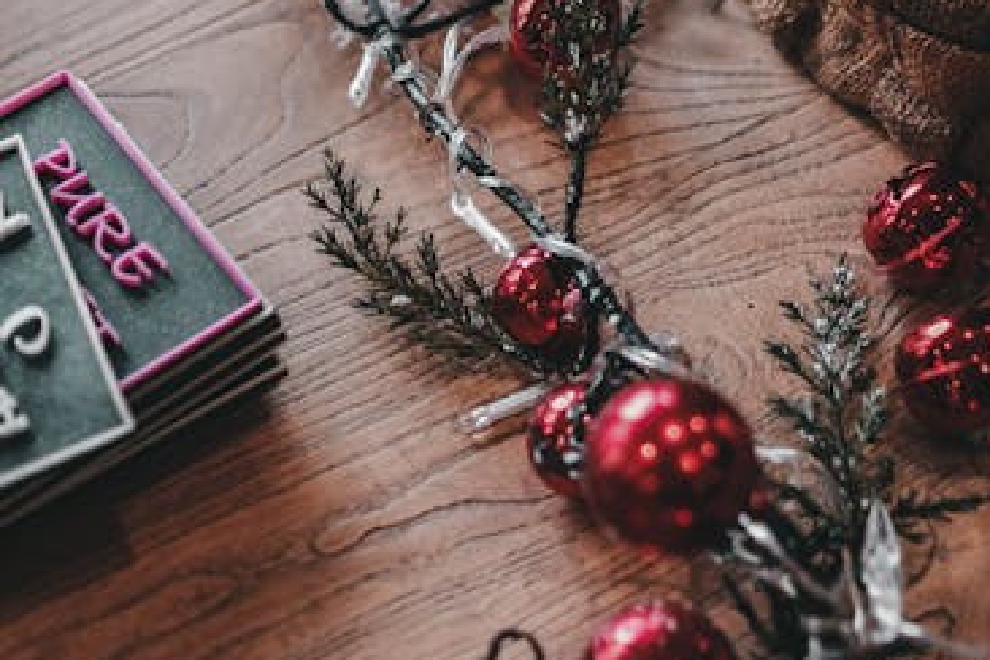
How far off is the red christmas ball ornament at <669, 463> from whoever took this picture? approx. 18.0 inches
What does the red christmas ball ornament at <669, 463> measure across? approx. 1.2 inches
